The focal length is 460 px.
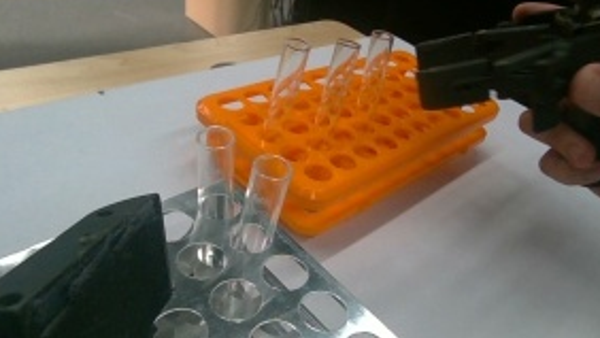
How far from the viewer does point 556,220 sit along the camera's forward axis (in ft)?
1.196

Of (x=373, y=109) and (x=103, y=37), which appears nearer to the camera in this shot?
(x=373, y=109)

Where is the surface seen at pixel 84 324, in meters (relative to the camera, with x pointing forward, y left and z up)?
(0.065, 0.029, -0.021)

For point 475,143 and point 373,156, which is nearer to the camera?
point 373,156

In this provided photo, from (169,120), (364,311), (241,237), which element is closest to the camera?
(364,311)

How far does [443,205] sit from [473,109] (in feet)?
0.315

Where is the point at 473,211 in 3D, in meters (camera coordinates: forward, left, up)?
(0.357, -0.139, -0.034)

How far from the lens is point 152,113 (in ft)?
1.300

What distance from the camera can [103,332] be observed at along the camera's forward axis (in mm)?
69

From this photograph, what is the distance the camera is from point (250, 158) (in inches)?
11.81

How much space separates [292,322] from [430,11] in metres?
1.278

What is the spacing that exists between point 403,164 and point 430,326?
0.116 metres

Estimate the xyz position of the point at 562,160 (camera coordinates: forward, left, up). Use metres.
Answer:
(0.283, -0.170, 0.006)

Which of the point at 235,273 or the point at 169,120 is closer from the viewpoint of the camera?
the point at 235,273

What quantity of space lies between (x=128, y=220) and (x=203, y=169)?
0.111 metres

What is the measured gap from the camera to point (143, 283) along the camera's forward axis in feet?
0.261

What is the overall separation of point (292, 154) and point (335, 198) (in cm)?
4.5

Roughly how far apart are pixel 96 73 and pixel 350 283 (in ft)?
1.115

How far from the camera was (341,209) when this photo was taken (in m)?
0.299

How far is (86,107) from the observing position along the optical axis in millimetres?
390

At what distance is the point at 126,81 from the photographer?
470 millimetres

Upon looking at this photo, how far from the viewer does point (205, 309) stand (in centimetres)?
16.6

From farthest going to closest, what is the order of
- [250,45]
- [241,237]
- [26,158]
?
[250,45]
[26,158]
[241,237]
